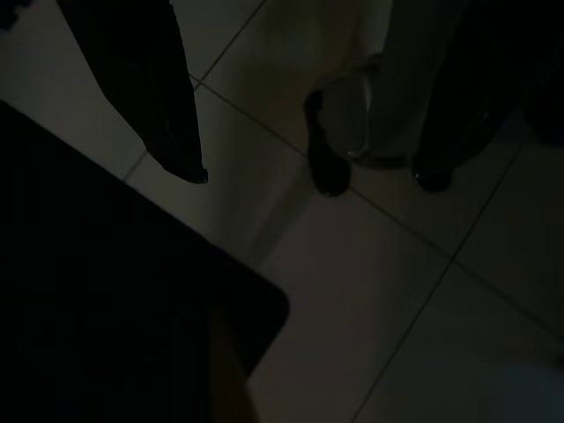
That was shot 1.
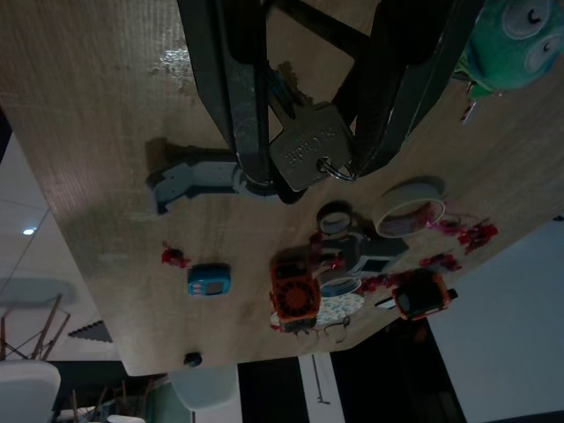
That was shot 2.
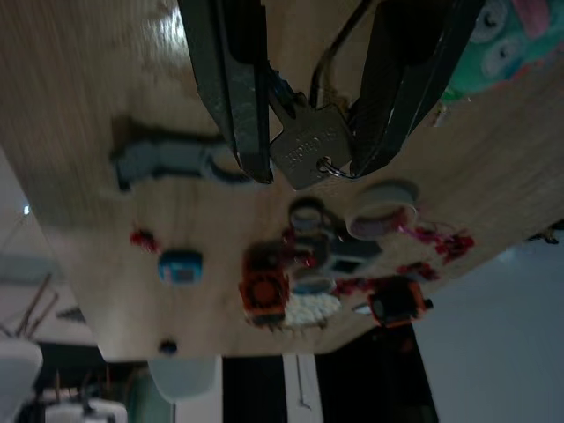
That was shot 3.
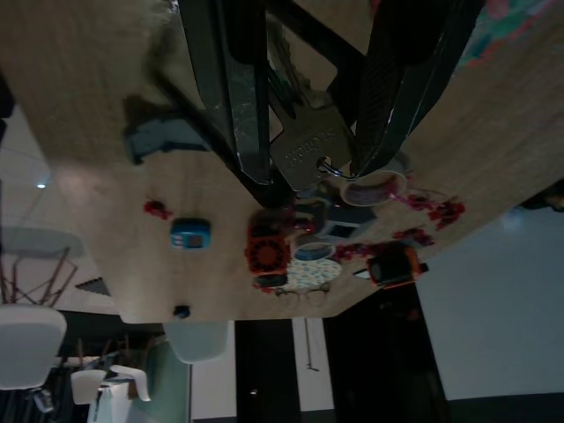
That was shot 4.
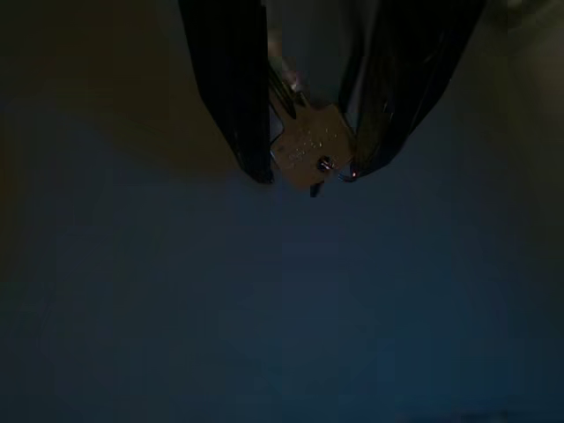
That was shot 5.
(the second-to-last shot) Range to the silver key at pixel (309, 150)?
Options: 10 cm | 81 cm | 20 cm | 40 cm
10 cm
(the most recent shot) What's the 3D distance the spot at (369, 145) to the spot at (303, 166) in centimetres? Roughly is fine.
2 cm
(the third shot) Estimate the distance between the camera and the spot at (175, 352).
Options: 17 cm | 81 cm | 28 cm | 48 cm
81 cm
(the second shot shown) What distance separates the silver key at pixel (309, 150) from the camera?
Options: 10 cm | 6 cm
10 cm
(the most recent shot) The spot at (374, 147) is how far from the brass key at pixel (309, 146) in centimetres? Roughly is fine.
2 cm
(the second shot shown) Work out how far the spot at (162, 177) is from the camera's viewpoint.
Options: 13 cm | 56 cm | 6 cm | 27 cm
27 cm
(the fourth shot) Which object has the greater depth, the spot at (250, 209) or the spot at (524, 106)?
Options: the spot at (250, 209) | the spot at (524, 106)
the spot at (250, 209)
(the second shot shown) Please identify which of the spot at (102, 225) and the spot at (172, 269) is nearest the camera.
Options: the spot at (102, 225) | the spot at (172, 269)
the spot at (102, 225)
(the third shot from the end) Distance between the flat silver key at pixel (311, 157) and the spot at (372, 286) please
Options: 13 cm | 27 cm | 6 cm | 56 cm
56 cm
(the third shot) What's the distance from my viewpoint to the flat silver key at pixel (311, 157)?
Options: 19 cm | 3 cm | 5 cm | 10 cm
10 cm
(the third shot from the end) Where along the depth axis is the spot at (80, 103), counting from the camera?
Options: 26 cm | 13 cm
26 cm
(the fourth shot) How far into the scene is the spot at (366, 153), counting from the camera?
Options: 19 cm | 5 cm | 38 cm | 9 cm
9 cm
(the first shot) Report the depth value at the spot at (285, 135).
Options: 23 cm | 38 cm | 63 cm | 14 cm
63 cm
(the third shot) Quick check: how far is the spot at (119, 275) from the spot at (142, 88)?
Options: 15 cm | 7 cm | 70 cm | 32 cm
32 cm
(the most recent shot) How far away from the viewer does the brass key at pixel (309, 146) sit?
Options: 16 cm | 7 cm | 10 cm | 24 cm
10 cm
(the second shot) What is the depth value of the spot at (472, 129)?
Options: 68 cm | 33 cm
33 cm
